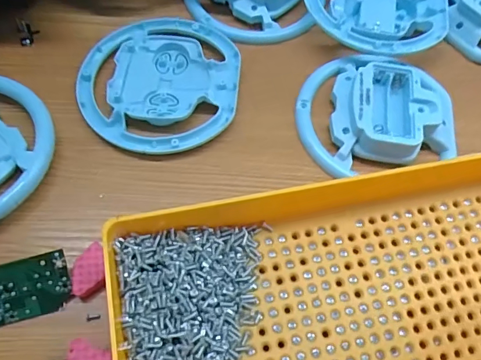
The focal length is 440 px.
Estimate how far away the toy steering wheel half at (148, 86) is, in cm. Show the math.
Endpoints: (75, 86), (238, 86)
True span ≈ 10.5 cm
Span in the image = 238 - 75 = 163 px
Depth = focal length * true span / span in the image = 440 * 10.5 / 163 = 28.3 cm
